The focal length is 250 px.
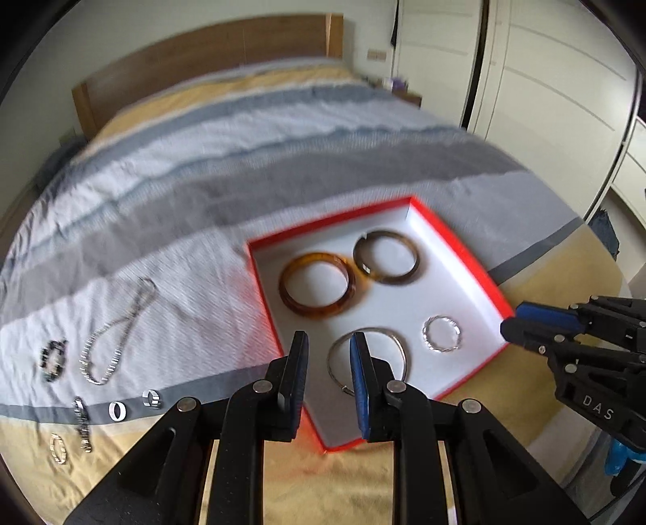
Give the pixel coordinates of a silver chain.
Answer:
(117, 335)

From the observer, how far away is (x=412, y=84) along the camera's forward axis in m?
1.37

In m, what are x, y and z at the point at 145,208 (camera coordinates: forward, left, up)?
(0.327, 0.310, 0.112)

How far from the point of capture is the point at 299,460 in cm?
14.7

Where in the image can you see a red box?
(464,259)

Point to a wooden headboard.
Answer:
(202,53)

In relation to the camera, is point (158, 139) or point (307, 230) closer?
point (307, 230)

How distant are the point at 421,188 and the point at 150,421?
448mm

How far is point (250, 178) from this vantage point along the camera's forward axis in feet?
1.20

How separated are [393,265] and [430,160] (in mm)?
289

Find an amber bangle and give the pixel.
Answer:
(318, 286)

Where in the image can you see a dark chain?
(83, 424)

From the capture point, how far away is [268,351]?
0.667 ft

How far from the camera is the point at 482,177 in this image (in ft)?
1.31

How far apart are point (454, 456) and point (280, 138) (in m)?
0.57

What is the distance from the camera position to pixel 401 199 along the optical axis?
11.13 inches

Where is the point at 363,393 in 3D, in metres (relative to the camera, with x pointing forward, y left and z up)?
(0.076, -0.012, -0.039)

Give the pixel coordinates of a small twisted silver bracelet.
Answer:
(442, 333)

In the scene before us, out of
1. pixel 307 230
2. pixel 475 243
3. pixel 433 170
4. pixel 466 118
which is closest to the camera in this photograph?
pixel 307 230

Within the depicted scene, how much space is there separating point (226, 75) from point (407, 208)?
50.84 inches

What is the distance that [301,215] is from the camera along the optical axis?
30.5 centimetres

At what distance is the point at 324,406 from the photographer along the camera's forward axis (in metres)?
0.18
